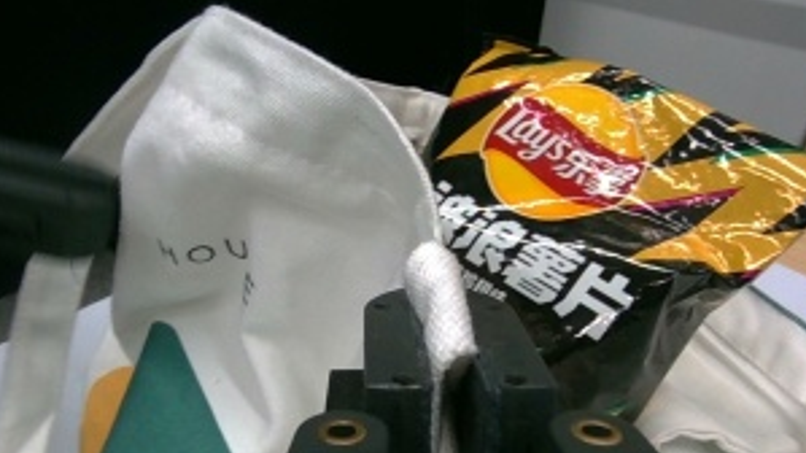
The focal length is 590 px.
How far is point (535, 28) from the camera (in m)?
1.415
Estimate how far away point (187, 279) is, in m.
0.197
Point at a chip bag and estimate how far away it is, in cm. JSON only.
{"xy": [626, 200], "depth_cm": 19.9}
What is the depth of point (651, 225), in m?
0.193
